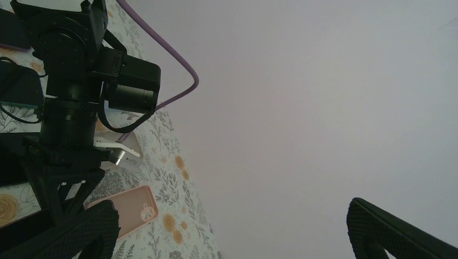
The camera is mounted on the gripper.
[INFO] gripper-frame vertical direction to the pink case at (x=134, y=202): Down.
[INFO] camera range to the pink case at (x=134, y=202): 46.0 cm.
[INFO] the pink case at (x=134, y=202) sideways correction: 20.0 cm to the left.
